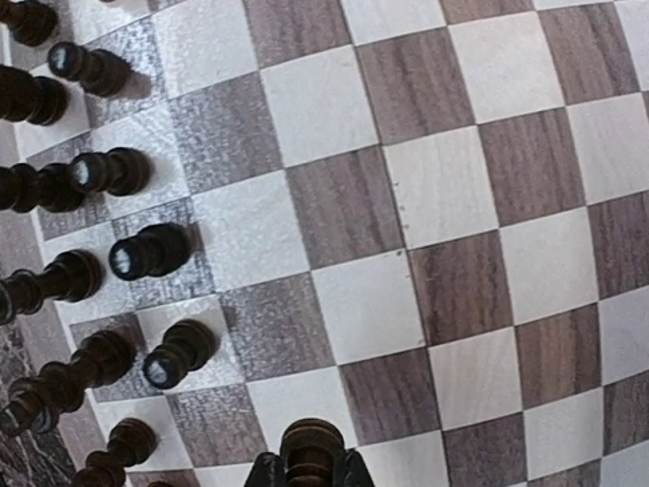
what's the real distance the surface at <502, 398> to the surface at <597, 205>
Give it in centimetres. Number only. 6.7
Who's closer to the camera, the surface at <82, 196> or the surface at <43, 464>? surface at <82, 196>
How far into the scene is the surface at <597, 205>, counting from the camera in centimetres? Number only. 12.4
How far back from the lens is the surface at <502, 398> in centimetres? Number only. 13.5
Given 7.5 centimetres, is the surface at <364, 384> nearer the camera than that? no
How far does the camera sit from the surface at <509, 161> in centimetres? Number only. 12.5
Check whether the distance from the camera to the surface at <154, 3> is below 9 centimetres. no
